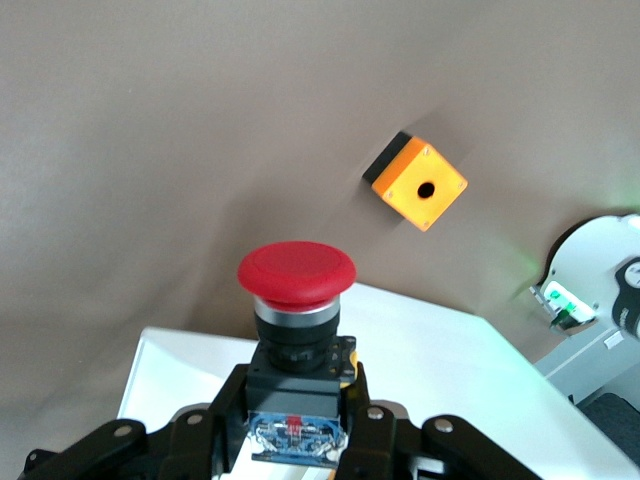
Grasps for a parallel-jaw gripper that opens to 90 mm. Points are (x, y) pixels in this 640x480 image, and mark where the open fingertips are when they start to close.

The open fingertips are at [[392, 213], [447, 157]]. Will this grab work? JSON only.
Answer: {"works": true}

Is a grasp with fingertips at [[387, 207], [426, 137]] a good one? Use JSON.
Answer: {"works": true}

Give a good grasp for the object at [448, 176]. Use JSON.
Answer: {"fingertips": [[387, 207], [440, 152]]}

